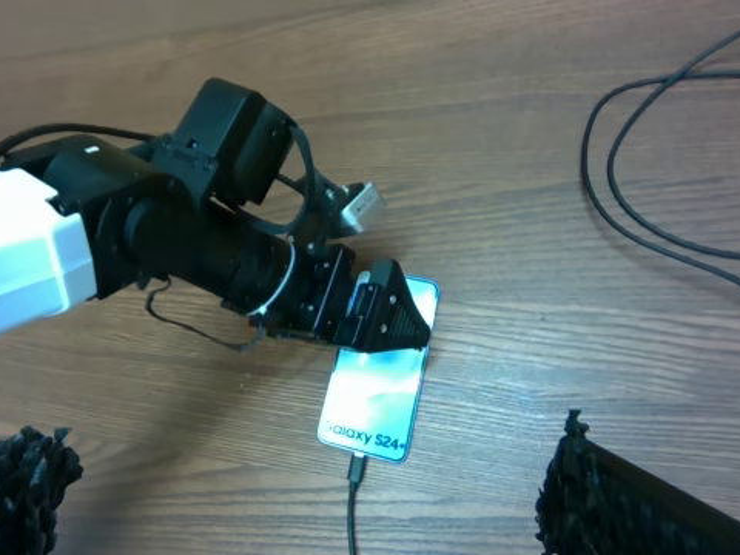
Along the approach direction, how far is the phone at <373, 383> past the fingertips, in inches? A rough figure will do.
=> 11 in ahead.
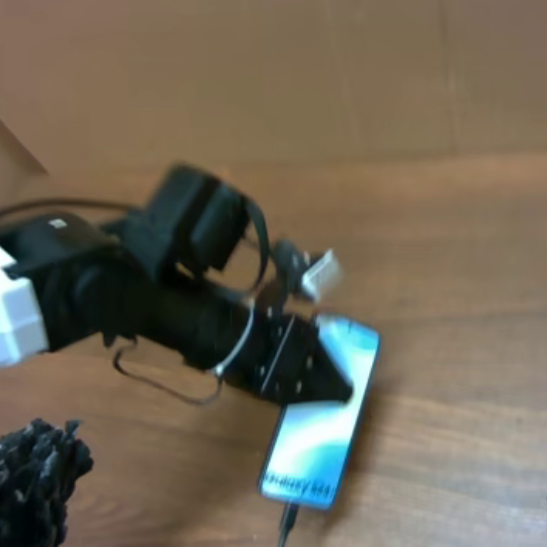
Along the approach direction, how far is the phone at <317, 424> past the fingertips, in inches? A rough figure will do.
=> 11 in ahead.
